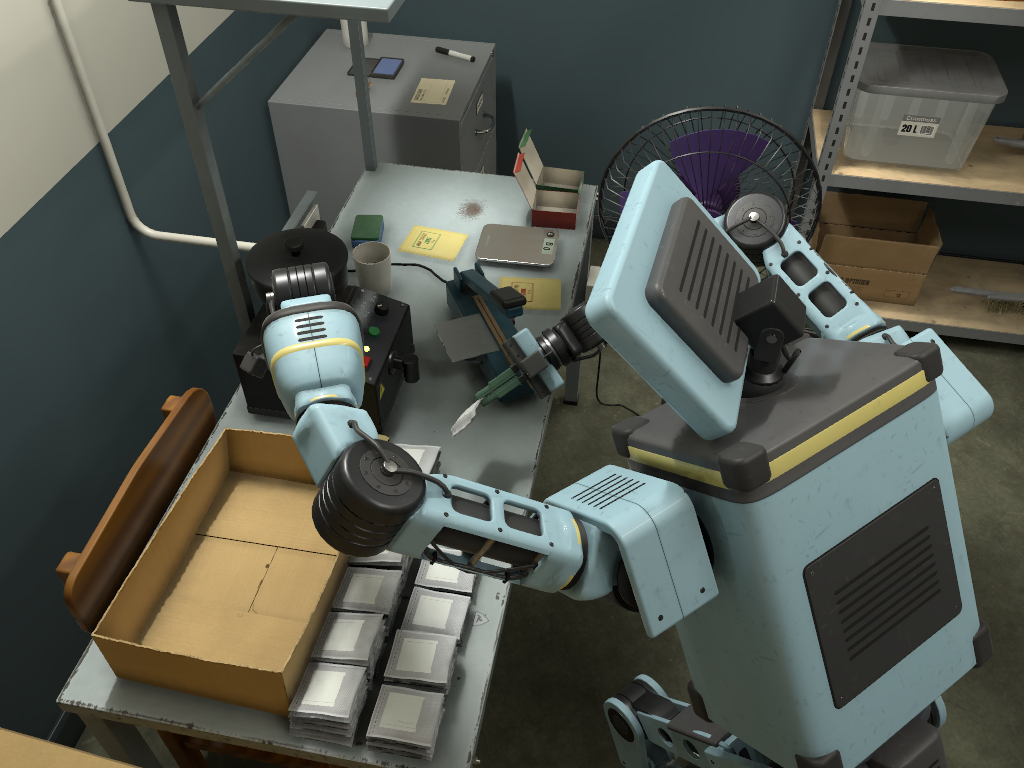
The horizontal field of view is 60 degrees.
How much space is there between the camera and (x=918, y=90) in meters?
2.40

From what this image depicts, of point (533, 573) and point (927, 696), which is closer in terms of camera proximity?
point (533, 573)

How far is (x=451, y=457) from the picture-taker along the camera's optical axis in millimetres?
1584

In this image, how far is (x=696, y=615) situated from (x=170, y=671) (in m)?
0.72

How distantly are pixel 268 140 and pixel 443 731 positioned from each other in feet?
6.14

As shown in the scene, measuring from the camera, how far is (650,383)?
0.97 metres

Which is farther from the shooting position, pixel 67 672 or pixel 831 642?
pixel 67 672

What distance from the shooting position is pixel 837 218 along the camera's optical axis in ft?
9.87

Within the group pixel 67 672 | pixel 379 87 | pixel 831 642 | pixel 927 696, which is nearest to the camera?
pixel 831 642

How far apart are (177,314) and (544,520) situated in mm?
1500

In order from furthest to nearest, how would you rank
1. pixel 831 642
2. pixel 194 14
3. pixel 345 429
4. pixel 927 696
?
pixel 194 14, pixel 927 696, pixel 831 642, pixel 345 429

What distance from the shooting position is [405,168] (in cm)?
227.9

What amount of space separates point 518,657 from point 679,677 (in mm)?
383

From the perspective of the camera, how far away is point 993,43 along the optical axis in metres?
2.62

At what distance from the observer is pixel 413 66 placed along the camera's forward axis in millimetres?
2631

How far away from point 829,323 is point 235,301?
3.377ft

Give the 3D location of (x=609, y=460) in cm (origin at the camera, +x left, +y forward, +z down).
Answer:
(-28.3, 256.4, 22.2)

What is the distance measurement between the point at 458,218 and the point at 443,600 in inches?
41.90

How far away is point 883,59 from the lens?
254.1 cm

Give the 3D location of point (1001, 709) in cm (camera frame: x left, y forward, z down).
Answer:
(-112.8, 203.7, 75.0)

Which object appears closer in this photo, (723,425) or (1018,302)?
(723,425)

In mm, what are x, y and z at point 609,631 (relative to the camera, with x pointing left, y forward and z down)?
(-240, 2172, 608)

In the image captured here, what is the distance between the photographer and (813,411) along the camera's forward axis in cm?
100.3
